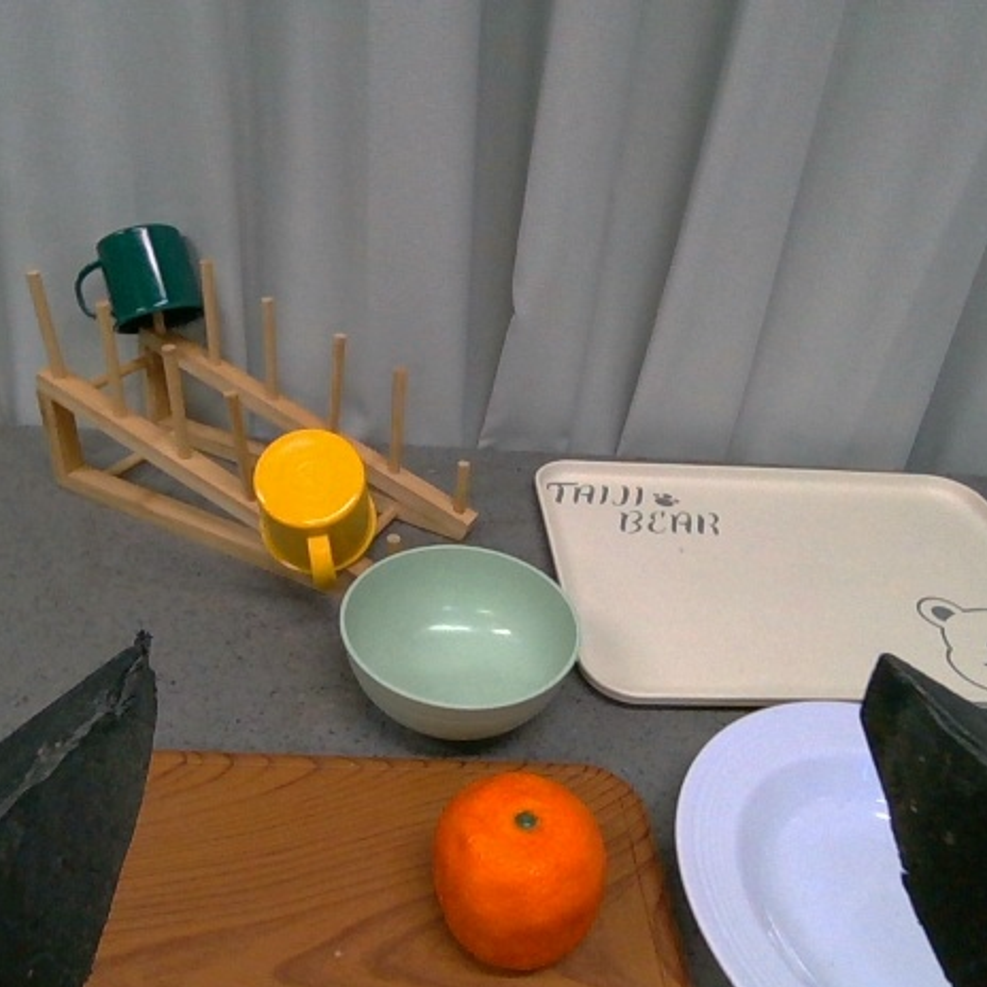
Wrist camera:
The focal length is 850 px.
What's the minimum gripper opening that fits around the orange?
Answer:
Just about 7.0 centimetres.
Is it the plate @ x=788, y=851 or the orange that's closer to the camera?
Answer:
Should be the orange.
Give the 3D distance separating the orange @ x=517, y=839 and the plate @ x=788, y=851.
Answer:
Looks like 17.2 centimetres.
